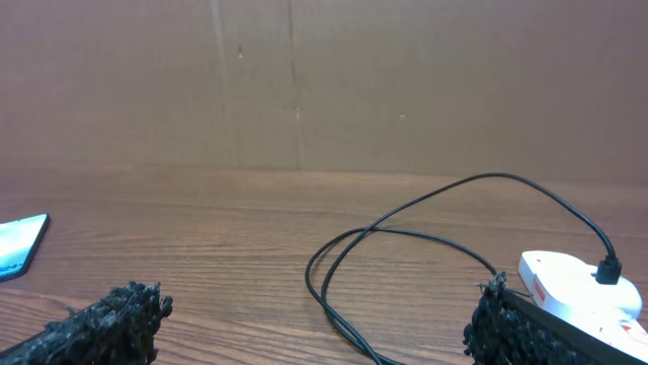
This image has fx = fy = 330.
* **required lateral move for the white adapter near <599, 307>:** right
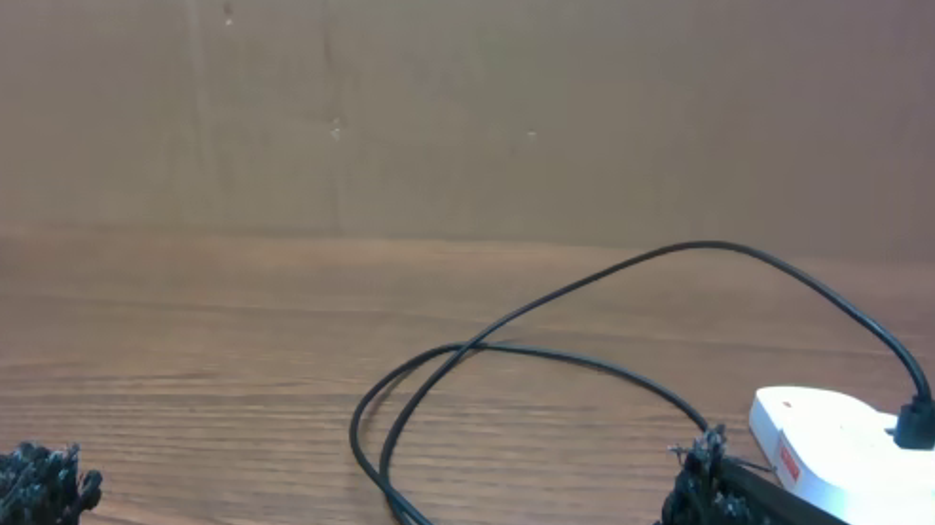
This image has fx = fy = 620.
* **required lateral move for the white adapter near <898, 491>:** right
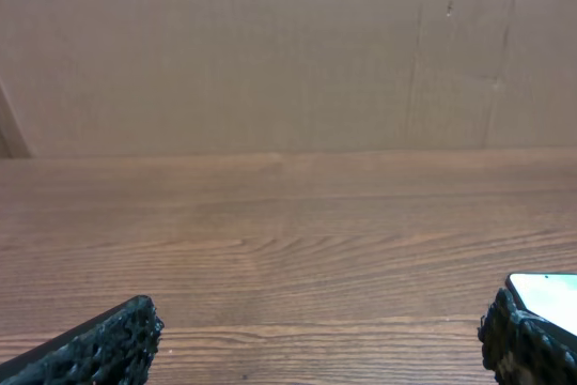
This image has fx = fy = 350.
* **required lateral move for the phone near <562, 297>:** right
